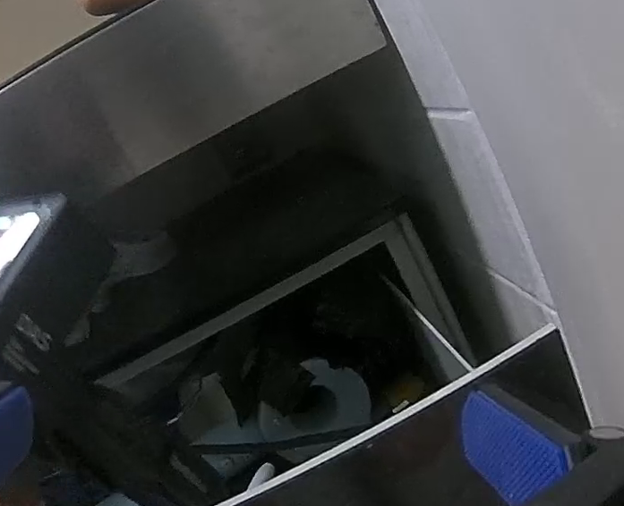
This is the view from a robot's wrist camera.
From the steel counter @ x=165, y=87 to point x=203, y=75 it is 19 mm.
From the viewpoint of this photo, the steel counter @ x=165, y=87 is 302 mm away.
Going straight from point x=400, y=193 to point x=204, y=80 covers 176 mm.
From the lens, point x=431, y=108 is about 317 mm away.
The estimated depth of point x=183, y=34 from the camera is 297 mm.
